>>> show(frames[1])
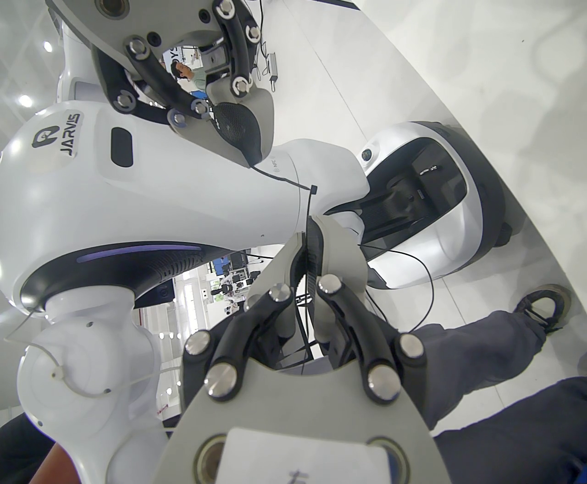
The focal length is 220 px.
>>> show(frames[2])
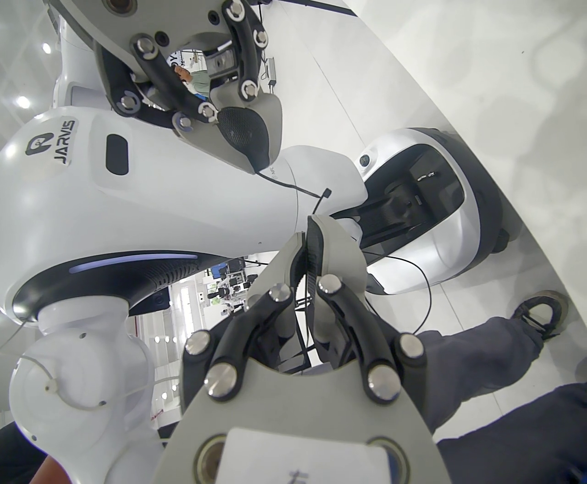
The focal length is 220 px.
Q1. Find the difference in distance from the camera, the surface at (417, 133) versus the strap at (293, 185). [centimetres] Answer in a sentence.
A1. The depth gap between the strap at (293, 185) and the farther surface at (417, 133) is 34.8 cm.

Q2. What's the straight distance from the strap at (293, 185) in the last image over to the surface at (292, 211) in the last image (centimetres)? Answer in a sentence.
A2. distance from the strap at (293, 185) in the last image to the surface at (292, 211) in the last image is roughly 5.0 cm

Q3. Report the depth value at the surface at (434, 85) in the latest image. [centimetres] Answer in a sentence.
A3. The surface at (434, 85) in the latest image has a depth from the camera of 28.3 cm.

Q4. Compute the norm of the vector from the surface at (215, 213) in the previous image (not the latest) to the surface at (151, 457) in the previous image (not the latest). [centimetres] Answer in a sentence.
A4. In the real scene, the surface at (215, 213) in the previous image (not the latest) and the surface at (151, 457) in the previous image (not the latest) are separated by 28.9 cm, point to point.

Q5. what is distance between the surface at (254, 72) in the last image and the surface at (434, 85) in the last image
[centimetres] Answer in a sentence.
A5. distance from the surface at (254, 72) in the last image to the surface at (434, 85) in the last image is roughly 28.9 cm

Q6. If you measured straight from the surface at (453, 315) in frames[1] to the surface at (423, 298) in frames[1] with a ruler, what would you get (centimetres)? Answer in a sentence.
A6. distance from the surface at (453, 315) in frames[1] to the surface at (423, 298) in frames[1] is roughly 17.4 cm

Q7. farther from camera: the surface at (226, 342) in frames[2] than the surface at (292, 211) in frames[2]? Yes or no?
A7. No

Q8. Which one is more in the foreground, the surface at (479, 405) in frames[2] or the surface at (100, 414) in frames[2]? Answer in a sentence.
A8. Weighing the surface at (479, 405) in frames[2] against the surface at (100, 414) in frames[2] for camera distance, the nearer is the surface at (100, 414) in frames[2].

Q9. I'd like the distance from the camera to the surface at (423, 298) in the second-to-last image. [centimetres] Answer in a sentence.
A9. Looking through the camera, the surface at (423, 298) in the second-to-last image is about 109.6 cm away.

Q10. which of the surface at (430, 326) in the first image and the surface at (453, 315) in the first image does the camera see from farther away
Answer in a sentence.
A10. Checking the surface at (430, 326) in the first image against the surface at (453, 315) in the first image, the farther from the camera turns out to be the surface at (453, 315) in the first image.

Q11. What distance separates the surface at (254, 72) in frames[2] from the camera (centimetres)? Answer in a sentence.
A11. The depth of the surface at (254, 72) in frames[2] is 11.6 cm.

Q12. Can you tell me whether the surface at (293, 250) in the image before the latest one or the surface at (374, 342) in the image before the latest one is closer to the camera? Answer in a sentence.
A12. For the surface at (293, 250) in the image before the latest one versus the surface at (374, 342) in the image before the latest one, closer to the camera is the surface at (374, 342) in the image before the latest one.

